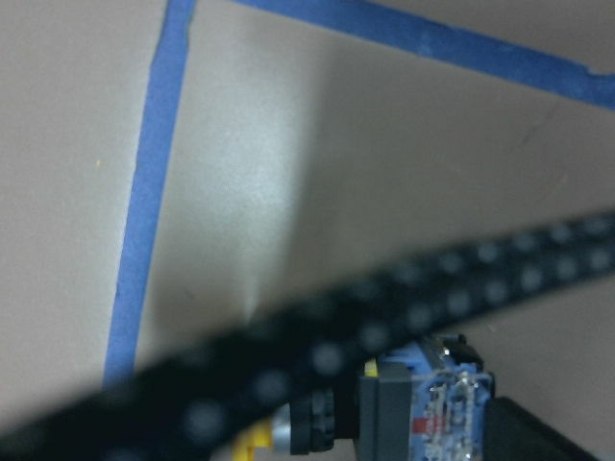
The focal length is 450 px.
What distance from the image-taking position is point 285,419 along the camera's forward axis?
0.139 m

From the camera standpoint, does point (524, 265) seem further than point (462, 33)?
Yes

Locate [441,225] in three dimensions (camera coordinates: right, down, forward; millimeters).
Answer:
(43, -2, 147)

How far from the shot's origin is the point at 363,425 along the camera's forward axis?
0.455 ft

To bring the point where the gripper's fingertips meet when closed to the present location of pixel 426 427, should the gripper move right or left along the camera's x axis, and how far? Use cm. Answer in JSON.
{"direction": "right", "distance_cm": 2.4}

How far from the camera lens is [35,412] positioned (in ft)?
0.553

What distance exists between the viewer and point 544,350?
160 millimetres

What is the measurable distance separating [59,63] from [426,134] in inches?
4.50

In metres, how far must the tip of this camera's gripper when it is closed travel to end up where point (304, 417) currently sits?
0.026

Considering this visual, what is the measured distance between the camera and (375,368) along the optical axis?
0.457 ft

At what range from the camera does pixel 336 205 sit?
14.6 centimetres

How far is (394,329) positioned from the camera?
5.67 inches

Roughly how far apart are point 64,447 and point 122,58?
0.113 metres

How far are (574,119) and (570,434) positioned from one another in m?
0.118

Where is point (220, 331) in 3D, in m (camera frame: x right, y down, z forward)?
(-0.032, 0.036, 0.159)

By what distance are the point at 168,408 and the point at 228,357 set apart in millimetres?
23

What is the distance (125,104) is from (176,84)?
0.057 feet

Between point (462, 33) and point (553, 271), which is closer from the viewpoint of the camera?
point (462, 33)

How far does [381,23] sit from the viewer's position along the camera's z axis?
0.425 feet

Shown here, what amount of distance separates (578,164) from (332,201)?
0.079m

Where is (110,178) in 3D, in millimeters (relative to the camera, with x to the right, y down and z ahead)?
(-64, -18, 144)

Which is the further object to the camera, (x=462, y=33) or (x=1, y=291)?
(x=1, y=291)

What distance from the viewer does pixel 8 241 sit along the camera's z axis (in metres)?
0.151

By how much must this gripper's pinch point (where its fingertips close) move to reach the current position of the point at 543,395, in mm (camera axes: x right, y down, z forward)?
(74, 3, 4)
